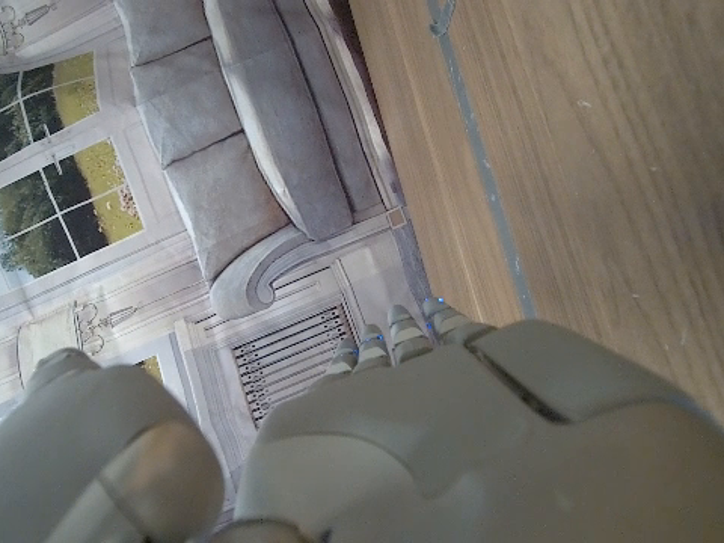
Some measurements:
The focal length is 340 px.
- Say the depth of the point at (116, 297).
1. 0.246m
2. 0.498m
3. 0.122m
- 2. 0.498m
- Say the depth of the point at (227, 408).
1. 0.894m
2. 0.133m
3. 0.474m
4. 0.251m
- 3. 0.474m
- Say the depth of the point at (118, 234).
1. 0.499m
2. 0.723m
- 1. 0.499m
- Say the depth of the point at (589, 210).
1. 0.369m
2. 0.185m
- 2. 0.185m
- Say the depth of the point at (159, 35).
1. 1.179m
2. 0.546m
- 2. 0.546m
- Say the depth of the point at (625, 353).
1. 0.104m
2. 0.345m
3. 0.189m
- 3. 0.189m
